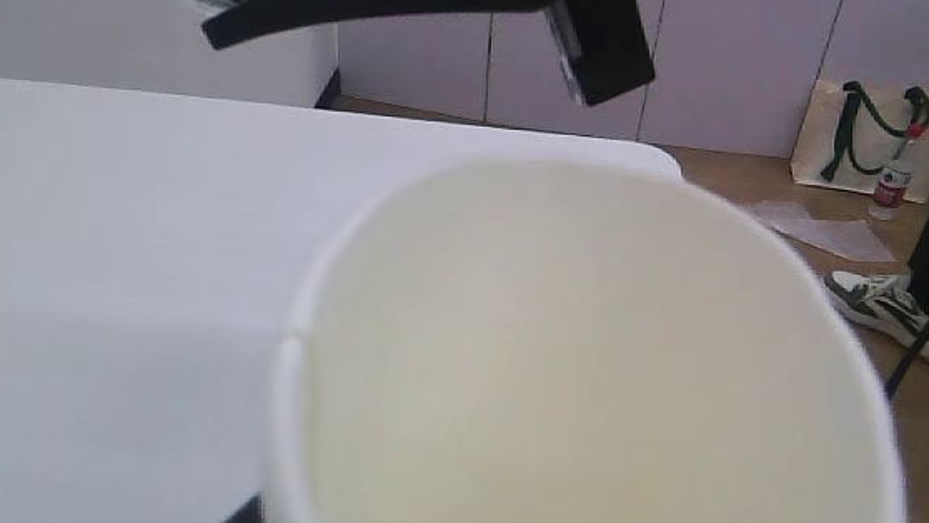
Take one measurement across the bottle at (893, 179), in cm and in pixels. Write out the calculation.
Real size ≈ 24.3 cm
Endpoints: (877, 219), (917, 124)
Size in the image = √((917 - 877)² + (219 - 124)²) = 103 px
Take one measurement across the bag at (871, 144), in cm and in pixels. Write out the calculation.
Real size ≈ 24.6 cm
Endpoints: (865, 191), (880, 89)
Size in the image = √((880 - 865)² + (191 - 89)²) = 103 px
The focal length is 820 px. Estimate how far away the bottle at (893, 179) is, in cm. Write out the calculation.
Depth = focal length · real size / size in the image = 820 · 24.3 / 103 = 193.5 cm
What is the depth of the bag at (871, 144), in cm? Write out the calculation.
Depth = focal length · real size / size in the image = 820 · 24.6 / 103 = 195.8 cm
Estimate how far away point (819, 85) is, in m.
1.987
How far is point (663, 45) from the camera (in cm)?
196.9
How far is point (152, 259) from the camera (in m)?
0.360
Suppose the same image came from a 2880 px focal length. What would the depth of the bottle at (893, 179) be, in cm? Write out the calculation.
Depth = focal length · real size / size in the image = 2880 · 24.3 / 103 = 679.5 cm
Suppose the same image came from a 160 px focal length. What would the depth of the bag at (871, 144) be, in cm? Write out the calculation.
Depth = focal length · real size / size in the image = 160 · 24.6 / 103 = 38.2 cm
